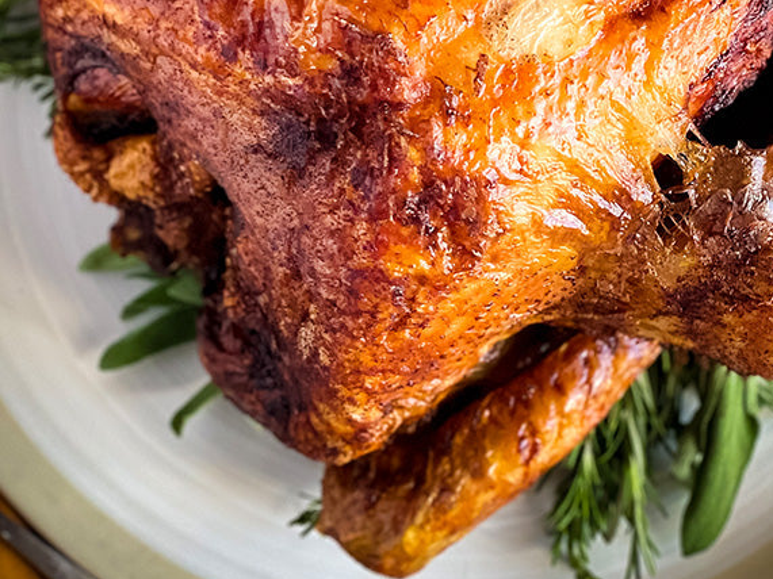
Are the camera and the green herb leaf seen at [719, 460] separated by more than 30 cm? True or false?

True.

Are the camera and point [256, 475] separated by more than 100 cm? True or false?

False.

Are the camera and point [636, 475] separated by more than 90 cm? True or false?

False.

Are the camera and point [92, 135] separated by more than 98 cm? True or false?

False.

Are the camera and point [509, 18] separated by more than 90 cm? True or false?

False.

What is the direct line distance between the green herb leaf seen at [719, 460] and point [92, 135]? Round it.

22 cm.

